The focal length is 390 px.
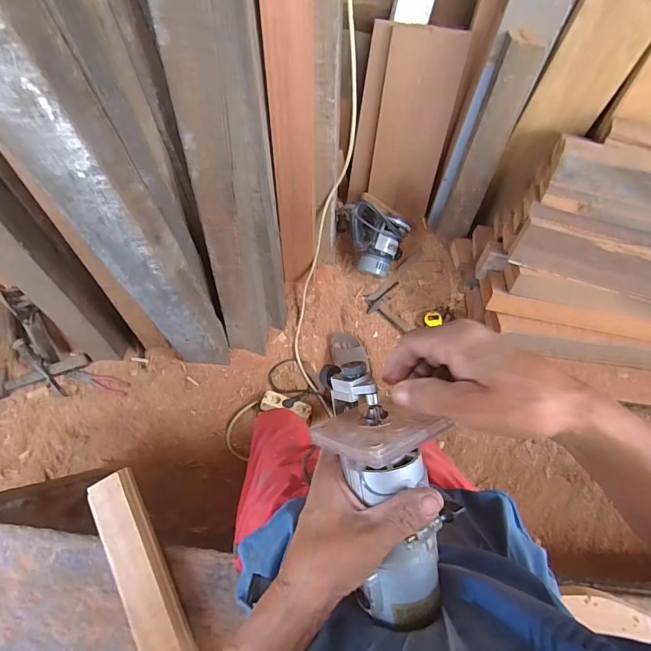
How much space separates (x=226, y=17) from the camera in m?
0.720

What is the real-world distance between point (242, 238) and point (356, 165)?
1.949 ft

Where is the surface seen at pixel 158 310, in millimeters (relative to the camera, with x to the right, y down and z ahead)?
(-451, -39, 1041)

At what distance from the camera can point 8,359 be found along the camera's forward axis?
126.8 centimetres

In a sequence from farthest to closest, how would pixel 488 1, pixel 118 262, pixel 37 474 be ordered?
pixel 37 474
pixel 488 1
pixel 118 262

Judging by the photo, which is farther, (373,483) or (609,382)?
(609,382)

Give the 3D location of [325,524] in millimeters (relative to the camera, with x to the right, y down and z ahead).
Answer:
(0, 149, 289)

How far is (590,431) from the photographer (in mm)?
246

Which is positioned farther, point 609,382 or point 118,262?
point 609,382

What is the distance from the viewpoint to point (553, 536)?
1.135 meters

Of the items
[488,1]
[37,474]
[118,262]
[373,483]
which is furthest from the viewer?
[37,474]

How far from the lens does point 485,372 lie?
0.259 meters

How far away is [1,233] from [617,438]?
1132 mm

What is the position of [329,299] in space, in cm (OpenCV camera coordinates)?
(1.3, -9.0, 135.0)

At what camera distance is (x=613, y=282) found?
3.234 feet

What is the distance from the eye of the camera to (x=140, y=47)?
756mm

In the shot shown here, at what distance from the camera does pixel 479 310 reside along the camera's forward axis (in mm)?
1265

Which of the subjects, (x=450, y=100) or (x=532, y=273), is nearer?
(x=532, y=273)

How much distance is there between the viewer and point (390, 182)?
4.487 feet

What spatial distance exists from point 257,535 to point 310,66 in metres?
0.964

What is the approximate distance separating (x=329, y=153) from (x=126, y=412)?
1.019m

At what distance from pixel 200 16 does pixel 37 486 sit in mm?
1069

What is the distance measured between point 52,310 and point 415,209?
47.70 inches
